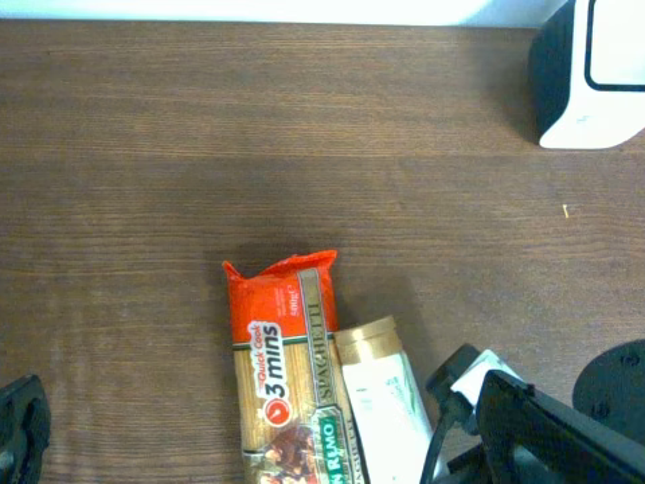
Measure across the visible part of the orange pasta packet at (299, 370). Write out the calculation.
Real size ~ 7.6 cm
Edges: (237, 377), (339, 367)
Size in the image = sqrt((339 - 237)**2 + (377 - 367)**2) = 102 px
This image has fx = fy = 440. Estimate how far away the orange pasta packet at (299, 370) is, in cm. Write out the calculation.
Distance from the camera = focal length * real size / size in the image = 440 * 7.6 / 102 = 32.8 cm
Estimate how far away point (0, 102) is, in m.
0.398
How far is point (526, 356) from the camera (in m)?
0.374
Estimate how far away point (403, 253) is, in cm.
39.0
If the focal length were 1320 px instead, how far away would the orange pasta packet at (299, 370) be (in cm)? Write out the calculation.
Distance from the camera = focal length * real size / size in the image = 1320 * 7.6 / 102 = 98.4 cm
